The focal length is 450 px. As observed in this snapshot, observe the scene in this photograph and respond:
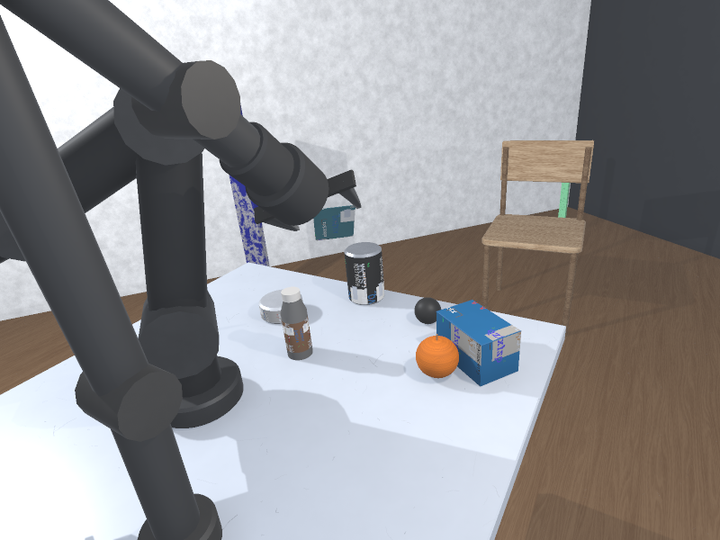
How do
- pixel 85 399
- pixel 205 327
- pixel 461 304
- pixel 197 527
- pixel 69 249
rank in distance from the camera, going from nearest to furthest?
pixel 69 249 < pixel 85 399 < pixel 197 527 < pixel 205 327 < pixel 461 304

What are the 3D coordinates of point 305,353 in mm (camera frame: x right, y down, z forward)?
(-90, 138, 753)

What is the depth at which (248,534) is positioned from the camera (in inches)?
18.77

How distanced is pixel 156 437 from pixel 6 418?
18.22 inches

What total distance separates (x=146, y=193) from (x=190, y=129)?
217mm

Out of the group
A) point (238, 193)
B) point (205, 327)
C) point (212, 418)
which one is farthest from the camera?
point (238, 193)

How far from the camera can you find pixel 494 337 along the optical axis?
64.3 centimetres

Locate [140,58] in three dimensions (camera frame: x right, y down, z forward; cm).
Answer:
(-15.3, -14.8, 31.7)

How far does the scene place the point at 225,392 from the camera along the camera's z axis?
2.098 feet

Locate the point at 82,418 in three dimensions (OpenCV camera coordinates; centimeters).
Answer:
(-40.7, 21.8, 66.4)

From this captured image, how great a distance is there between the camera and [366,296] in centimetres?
89.4

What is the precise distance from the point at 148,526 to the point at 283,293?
35.5 cm

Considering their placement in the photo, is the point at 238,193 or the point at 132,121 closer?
the point at 132,121

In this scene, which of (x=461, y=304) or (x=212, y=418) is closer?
(x=212, y=418)

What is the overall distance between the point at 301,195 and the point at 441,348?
320 millimetres

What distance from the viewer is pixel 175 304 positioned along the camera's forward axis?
580 millimetres

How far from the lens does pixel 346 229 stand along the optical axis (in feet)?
2.045

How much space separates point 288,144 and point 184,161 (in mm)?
123

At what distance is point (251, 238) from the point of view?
8.470 feet

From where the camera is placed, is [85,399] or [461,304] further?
[461,304]

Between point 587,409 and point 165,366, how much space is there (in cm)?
164.8

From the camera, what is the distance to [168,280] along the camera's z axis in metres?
0.566

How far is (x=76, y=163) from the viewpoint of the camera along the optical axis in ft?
1.707
